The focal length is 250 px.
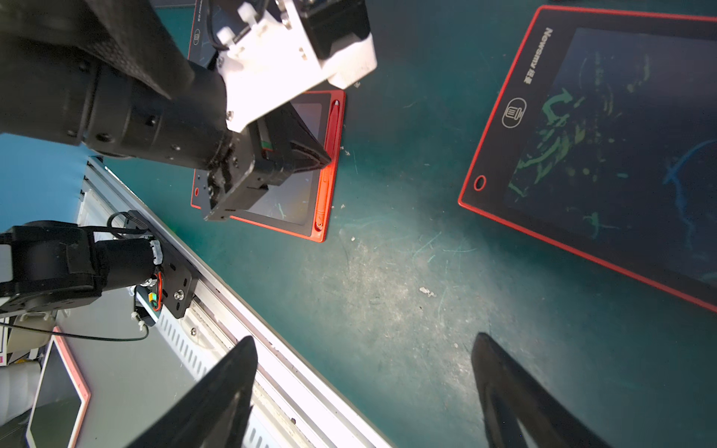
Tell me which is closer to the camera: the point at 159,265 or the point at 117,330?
the point at 159,265

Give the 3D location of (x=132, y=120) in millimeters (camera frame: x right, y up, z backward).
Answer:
(-111, 40, -123)

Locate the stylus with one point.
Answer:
(327, 171)

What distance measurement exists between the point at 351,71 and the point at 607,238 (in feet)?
0.618

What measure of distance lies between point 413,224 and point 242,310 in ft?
0.764

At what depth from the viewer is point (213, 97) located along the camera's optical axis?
13.7cm

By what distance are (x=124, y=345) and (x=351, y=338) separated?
438 mm

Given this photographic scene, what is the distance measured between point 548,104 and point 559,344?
156 millimetres

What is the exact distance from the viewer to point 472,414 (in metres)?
0.192

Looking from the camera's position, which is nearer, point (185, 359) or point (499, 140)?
point (499, 140)

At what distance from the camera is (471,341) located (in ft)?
0.639

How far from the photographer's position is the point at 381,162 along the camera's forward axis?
23.4 cm

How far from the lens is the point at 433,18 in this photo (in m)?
0.219

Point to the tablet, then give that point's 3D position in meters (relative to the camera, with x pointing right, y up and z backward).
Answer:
(299, 229), at (-0.063, -0.019, -0.270)

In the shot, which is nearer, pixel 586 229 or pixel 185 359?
pixel 586 229

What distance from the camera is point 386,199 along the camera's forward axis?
0.231 meters

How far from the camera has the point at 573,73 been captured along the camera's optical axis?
0.568 ft

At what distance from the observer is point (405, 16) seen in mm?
230

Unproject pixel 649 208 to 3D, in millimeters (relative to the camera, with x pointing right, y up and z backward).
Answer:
(179, 0, -154)
